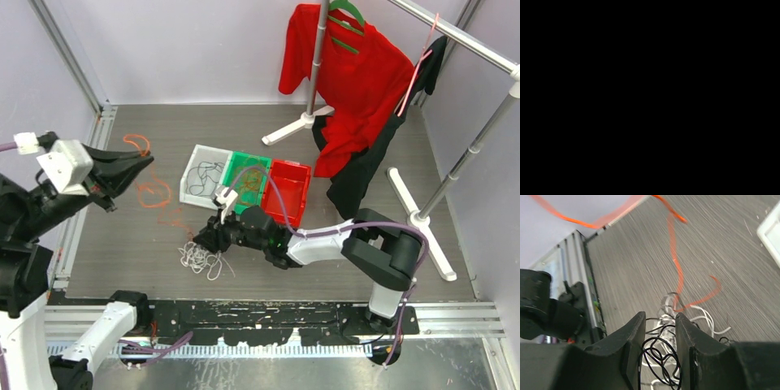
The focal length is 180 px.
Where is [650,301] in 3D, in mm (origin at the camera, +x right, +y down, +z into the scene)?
(2, 16, 300)

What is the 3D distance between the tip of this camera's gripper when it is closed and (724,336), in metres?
0.118

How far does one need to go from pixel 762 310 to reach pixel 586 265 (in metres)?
0.393

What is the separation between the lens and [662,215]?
1.252ft

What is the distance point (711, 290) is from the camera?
25.5cm

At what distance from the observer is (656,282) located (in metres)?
0.311

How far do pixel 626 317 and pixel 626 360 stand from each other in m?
0.238

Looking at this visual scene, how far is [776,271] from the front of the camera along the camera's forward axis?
0.724 feet

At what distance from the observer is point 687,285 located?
0.278 metres

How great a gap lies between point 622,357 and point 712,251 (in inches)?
10.25

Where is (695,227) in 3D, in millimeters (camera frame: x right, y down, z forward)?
(85, -122, 323)

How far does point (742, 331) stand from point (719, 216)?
20.9 centimetres

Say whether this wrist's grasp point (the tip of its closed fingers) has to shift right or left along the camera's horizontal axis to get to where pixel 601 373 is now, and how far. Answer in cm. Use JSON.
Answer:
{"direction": "left", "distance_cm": 2.2}

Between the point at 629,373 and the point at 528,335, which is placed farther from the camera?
the point at 528,335

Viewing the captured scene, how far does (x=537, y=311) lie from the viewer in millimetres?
247

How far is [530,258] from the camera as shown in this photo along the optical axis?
1.830 feet

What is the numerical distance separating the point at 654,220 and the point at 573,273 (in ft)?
0.767

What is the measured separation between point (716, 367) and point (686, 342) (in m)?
0.036

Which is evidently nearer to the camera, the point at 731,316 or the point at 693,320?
the point at 731,316

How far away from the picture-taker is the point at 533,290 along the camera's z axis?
0.251m

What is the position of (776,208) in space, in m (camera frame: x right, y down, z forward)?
(0.151, -0.100, 0.198)

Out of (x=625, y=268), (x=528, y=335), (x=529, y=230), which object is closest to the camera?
(x=528, y=335)

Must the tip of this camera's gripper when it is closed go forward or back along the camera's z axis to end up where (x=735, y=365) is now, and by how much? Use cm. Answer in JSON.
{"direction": "back", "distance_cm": 11.4}

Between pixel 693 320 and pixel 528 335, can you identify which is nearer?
pixel 693 320

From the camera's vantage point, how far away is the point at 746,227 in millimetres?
269

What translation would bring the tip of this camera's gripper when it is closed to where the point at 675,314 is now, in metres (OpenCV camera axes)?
(0.031, 0.014, 0.118)

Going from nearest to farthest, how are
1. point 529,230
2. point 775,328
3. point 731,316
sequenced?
1. point 775,328
2. point 731,316
3. point 529,230
